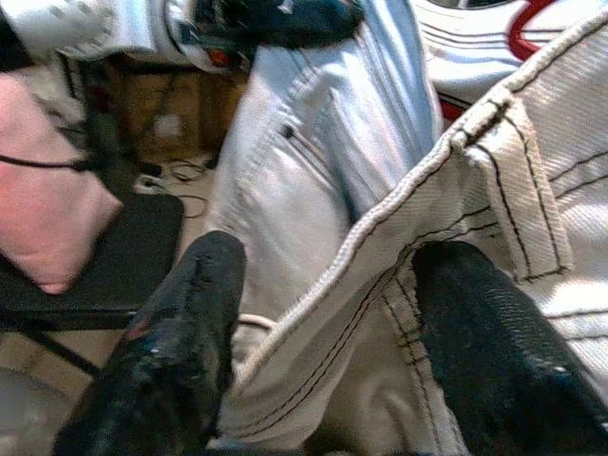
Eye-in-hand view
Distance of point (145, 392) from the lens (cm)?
7.1 cm.
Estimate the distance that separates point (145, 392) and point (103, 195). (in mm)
923 mm.
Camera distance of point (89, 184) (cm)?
80.9 cm.
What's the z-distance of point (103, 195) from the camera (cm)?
87.3 cm.
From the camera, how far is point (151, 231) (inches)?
33.7 in.
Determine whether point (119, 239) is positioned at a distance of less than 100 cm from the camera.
Yes.
